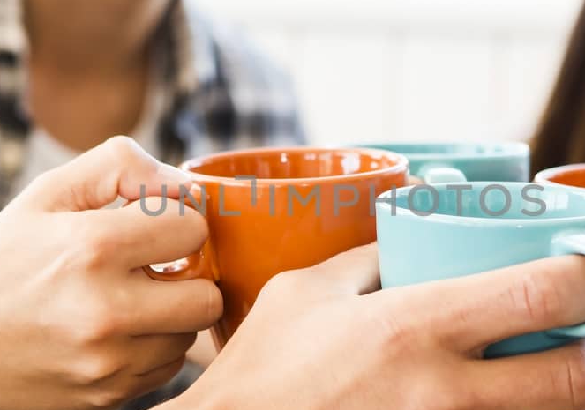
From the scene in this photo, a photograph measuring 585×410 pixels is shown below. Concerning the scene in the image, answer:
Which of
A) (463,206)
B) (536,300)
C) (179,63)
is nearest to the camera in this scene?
(536,300)

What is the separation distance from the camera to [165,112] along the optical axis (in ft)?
4.66

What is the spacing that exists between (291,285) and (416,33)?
1.30 metres

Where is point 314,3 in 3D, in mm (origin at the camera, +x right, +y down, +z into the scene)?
(35, -317, 1812)

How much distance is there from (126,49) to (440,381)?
1.04m

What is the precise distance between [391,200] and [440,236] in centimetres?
4

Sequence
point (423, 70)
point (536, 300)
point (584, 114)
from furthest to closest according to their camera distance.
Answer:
point (423, 70)
point (584, 114)
point (536, 300)

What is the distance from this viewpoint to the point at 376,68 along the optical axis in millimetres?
1809

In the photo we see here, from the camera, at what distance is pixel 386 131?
1.84 metres

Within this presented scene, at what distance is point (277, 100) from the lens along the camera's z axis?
59.2 inches

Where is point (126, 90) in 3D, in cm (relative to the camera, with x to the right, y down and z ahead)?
(-21, -14, 146)

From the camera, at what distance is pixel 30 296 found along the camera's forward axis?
0.62 meters

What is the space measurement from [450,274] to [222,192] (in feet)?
0.42

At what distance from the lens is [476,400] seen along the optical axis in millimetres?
499

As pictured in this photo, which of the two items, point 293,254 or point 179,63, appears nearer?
point 293,254

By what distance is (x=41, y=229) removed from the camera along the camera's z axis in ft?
2.01

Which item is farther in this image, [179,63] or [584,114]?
[179,63]

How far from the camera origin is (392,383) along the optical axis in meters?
0.50

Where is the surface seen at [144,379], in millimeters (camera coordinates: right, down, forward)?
(-80, 95, 630)

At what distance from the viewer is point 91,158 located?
62cm

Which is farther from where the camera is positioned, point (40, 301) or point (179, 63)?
point (179, 63)

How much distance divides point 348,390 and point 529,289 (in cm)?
9

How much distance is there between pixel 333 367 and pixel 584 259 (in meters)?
0.12
